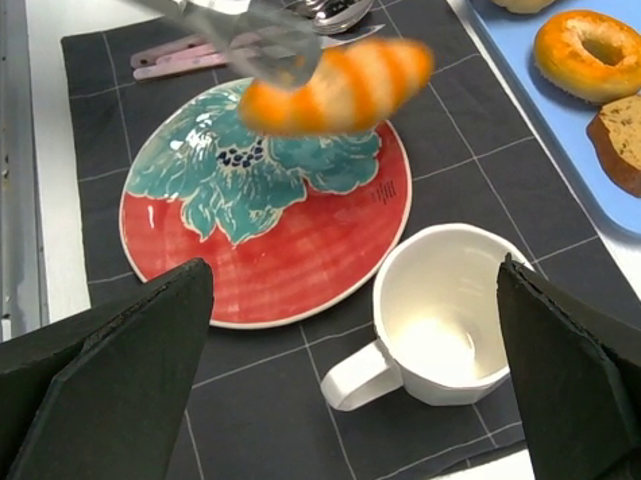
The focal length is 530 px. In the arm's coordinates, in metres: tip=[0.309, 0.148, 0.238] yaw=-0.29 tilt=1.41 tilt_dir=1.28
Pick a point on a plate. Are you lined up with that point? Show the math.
Plate: pixel (284, 233)
Spot straight below the gripper: (369, 375)
Offset right in the picture ≈ -0.068 m
Offset up in the picture ≈ 0.123 m
Picture right, in the arm's axes = (cos(yaw), sin(yaw)) = (cos(-0.29), sin(-0.29)) = (0.958, -0.286)
Picture up, in the arm's axes = (-sin(yaw), cos(yaw)) = (0.286, 0.958)
Move = offset right × picture right + offset up × picture up = -0.068 × (0.958, -0.286) + 0.123 × (0.286, 0.958) = (-0.030, 0.137) m
Target = tip + move = (0.309, 0.148) + (-0.030, 0.137) = (0.279, 0.285) m
Distance to move = √((-0.030)² + 0.137²) = 0.140 m
Lined up (within 0.02 m)? 0.140 ≥ 0.02, so no
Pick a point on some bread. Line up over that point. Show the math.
Bread: pixel (338, 85)
Spot straight below the gripper: (369, 375)
Offset right in the picture ≈ -0.020 m
Offset up in the picture ≈ 0.173 m
Picture right, in the arm's axes = (cos(yaw), sin(yaw)) = (cos(-0.29), sin(-0.29)) = (0.958, -0.286)
Picture up, in the arm's axes = (-sin(yaw), cos(yaw)) = (0.286, 0.958)
Move = offset right × picture right + offset up × picture up = -0.020 × (0.958, -0.286) + 0.173 × (0.286, 0.958) = (0.030, 0.171) m
Target = tip + move = (0.309, 0.148) + (0.030, 0.171) = (0.339, 0.319) m
Distance to move = √(0.030² + 0.171²) = 0.174 m
Lined up already (within 0.02 m)? 0.174 ≥ 0.02, so no
